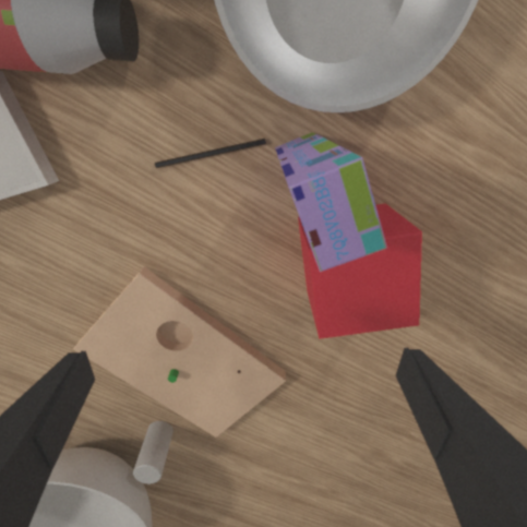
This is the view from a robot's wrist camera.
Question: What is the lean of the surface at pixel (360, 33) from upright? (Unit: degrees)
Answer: 90

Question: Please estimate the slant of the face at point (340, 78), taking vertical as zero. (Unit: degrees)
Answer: 55

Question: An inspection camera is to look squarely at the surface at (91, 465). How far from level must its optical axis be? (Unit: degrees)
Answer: 22

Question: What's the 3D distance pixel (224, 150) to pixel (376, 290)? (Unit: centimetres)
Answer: 13

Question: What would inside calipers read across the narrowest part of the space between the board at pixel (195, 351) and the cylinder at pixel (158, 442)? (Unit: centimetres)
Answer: 3

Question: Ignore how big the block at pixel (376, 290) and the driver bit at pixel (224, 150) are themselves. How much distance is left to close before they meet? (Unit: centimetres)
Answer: 6

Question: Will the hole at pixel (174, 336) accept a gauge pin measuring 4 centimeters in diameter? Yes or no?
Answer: no

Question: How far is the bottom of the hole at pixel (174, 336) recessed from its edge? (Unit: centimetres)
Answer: 1

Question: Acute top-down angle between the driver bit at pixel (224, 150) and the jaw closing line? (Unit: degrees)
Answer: 13

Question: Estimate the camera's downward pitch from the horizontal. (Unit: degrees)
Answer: 65

